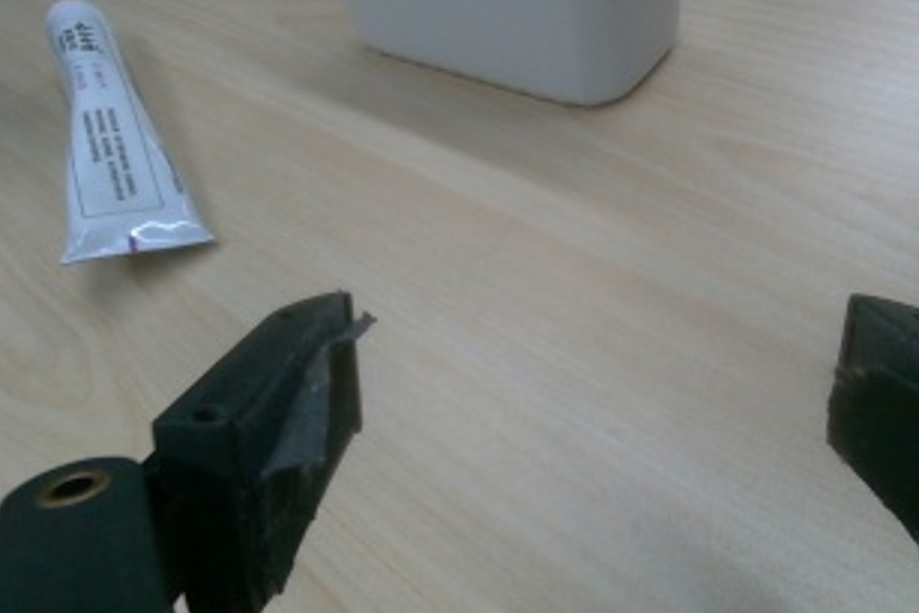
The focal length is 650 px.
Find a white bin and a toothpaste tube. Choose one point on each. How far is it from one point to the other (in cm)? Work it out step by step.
White bin: at (525, 7), depth ≈ 22.4 cm
Toothpaste tube: at (133, 210), depth ≈ 22.6 cm
Difference in the image plane ≈ 15.4 cm
Depth difference = 22.6 - 22.4 = 0.2 cm
Distance = √(difference in the image plane² + depth difference²) = √(15.4² + 0.2²) = 15.4 cm
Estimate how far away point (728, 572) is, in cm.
14.4
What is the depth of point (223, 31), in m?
0.338
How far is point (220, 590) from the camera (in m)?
0.067
